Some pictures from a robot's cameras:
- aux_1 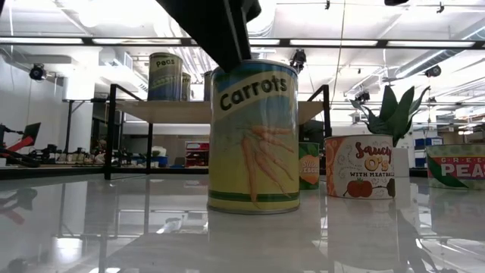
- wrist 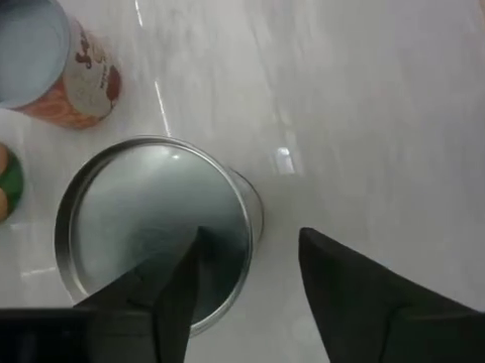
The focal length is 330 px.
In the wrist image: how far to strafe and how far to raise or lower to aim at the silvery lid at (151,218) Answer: 3 centimetres left / 1 centimetre up
